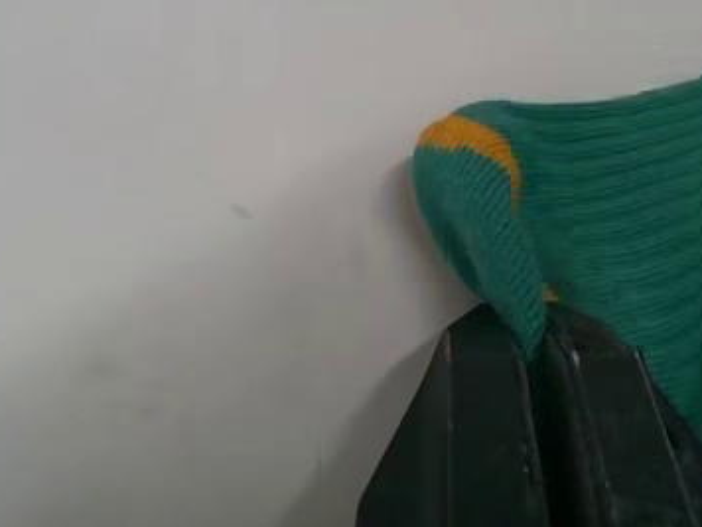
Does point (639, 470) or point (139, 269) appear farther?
point (139, 269)

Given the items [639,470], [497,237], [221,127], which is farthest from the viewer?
[221,127]

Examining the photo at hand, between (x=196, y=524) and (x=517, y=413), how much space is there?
0.139ft

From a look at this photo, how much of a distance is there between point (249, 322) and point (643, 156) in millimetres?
60

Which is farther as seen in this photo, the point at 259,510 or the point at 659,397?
the point at 259,510

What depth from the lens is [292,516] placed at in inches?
3.62

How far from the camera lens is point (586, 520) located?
6.0 centimetres

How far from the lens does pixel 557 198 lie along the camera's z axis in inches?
4.07

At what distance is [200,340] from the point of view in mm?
101

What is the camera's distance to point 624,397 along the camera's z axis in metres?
0.069

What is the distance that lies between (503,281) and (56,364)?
5.4 cm

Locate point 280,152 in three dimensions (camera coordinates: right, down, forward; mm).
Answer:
(-10, -16, 115)

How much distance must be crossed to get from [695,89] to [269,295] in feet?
0.234

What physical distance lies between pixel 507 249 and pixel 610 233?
24 mm

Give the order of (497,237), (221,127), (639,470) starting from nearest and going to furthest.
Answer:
1. (639,470)
2. (497,237)
3. (221,127)

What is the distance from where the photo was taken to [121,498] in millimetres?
91

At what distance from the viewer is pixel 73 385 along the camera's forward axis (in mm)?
97

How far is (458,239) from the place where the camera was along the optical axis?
0.095 metres

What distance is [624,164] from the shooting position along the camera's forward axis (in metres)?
0.107

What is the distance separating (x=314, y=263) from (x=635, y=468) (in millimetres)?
55

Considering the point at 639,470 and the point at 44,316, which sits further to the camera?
the point at 44,316

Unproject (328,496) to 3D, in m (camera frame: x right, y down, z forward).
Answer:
(-0.003, 0.027, 0.093)

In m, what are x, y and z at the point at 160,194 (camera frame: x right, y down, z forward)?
(-0.026, -0.009, 0.110)
